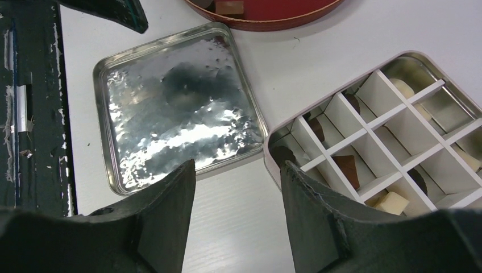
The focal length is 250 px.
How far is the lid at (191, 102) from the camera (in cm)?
30.5
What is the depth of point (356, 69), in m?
0.296
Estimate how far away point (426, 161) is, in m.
0.232
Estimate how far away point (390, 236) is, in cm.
4.6
